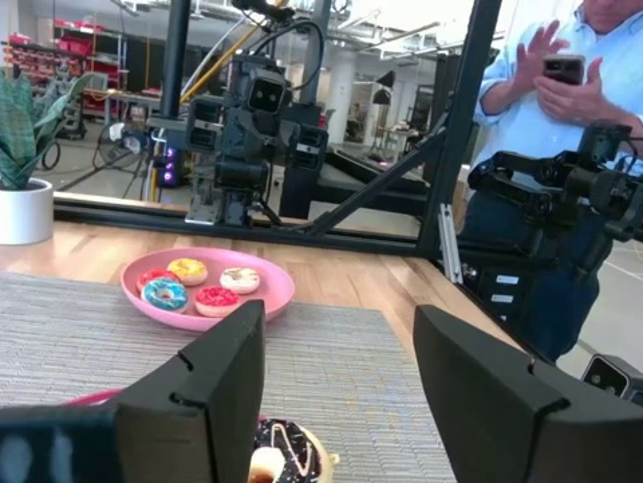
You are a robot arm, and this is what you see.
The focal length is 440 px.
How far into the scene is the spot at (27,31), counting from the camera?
364 cm.
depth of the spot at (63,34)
367 cm.
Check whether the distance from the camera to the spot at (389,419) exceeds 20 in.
No.
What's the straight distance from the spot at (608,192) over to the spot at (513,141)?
33 cm.
